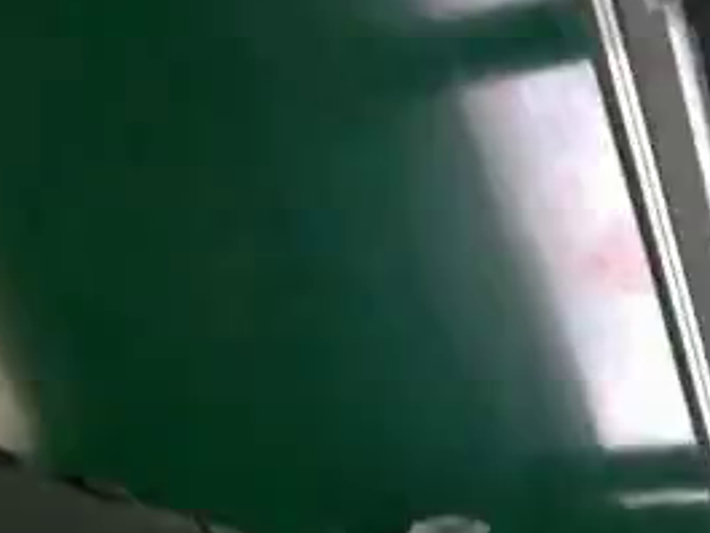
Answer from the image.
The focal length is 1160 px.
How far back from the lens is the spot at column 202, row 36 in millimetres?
556 mm
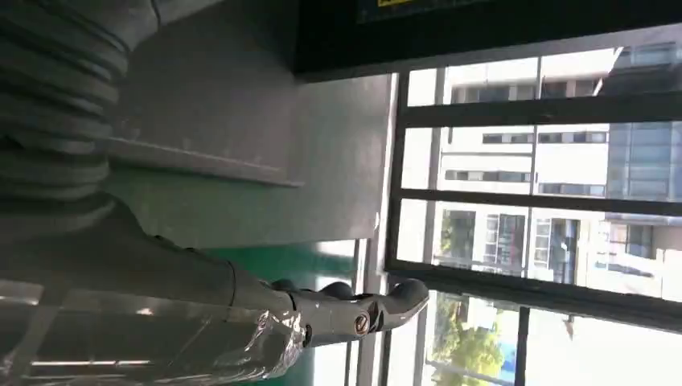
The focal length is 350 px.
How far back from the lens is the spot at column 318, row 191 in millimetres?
569 mm
